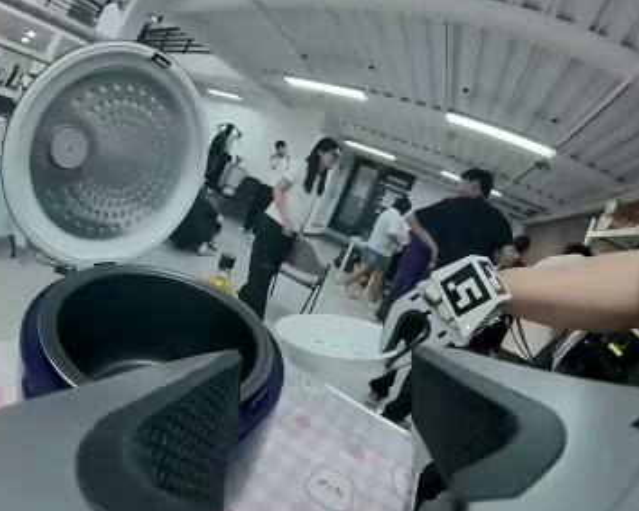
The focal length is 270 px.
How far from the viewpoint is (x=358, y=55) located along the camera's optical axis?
2.653m

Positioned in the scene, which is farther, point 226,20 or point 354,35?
point 226,20

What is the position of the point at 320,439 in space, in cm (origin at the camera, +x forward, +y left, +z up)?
(47.6, -0.1, -34.9)

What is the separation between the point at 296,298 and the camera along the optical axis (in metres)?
3.122

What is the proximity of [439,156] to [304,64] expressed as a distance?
9.033 ft

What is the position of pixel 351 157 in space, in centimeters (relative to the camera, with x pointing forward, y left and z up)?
(460.9, -56.3, 172.4)

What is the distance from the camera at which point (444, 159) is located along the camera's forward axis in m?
4.306

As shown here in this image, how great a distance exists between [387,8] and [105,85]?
2.327m

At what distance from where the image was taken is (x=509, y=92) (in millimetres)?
2137

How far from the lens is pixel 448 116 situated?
2606 millimetres

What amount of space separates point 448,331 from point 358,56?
338.5 centimetres

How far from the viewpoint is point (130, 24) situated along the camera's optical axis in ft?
7.124

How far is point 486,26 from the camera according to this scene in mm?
1317

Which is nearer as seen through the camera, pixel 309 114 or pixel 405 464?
pixel 405 464

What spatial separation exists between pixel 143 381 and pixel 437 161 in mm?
5037

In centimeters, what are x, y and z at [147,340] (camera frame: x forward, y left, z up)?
(34.6, 24.0, -12.4)

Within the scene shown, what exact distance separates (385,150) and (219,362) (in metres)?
4.889

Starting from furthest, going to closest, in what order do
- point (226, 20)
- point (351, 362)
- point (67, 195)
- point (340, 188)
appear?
point (340, 188)
point (226, 20)
point (351, 362)
point (67, 195)

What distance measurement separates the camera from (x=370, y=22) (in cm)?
200.4

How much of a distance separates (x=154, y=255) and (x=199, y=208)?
742mm

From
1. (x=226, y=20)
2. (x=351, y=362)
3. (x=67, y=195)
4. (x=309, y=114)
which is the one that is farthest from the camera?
(x=309, y=114)

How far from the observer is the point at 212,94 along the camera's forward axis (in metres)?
4.189

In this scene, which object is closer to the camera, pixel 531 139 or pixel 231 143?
pixel 531 139
